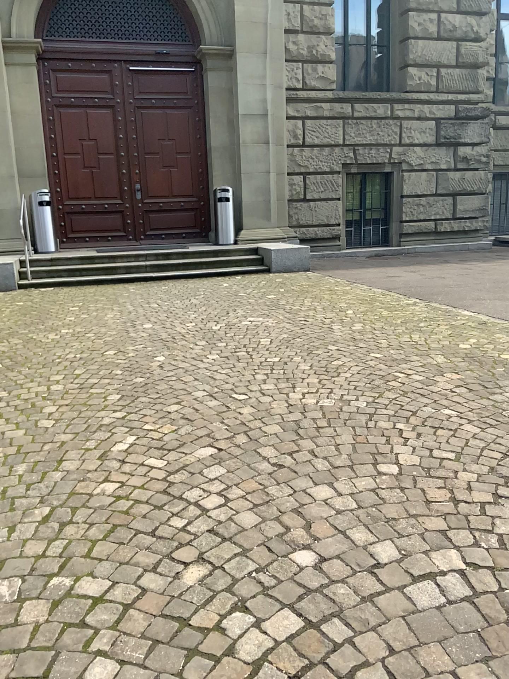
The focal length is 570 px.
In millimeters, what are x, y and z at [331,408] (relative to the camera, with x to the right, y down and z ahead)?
(458, 448, 3330)

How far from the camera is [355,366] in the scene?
4.16 metres

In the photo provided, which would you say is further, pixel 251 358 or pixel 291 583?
pixel 251 358

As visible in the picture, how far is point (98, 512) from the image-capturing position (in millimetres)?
2273

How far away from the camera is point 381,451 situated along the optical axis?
9.03 ft

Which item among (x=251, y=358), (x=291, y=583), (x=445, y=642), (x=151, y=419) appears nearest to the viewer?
(x=445, y=642)

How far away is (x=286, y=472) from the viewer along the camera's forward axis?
2564 mm

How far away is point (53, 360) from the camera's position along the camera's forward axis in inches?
181

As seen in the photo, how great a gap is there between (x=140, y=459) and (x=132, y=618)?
112cm

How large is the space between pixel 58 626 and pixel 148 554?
396mm

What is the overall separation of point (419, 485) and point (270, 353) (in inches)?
88.3

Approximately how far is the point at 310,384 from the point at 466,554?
190cm

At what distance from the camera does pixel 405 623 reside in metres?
1.62

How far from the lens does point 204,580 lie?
1.83 meters

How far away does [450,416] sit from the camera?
3.17 meters

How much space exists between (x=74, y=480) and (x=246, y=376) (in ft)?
5.31

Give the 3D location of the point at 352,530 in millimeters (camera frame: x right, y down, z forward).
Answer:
(365, 730, 2090)

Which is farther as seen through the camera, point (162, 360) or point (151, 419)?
point (162, 360)

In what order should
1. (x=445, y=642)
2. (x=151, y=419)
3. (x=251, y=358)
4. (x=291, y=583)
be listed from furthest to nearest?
1. (x=251, y=358)
2. (x=151, y=419)
3. (x=291, y=583)
4. (x=445, y=642)

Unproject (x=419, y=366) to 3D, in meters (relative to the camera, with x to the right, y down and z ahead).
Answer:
(1.21, 0.25, 4.15)

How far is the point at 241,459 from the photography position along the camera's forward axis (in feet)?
8.91

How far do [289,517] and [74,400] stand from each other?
1.93 m
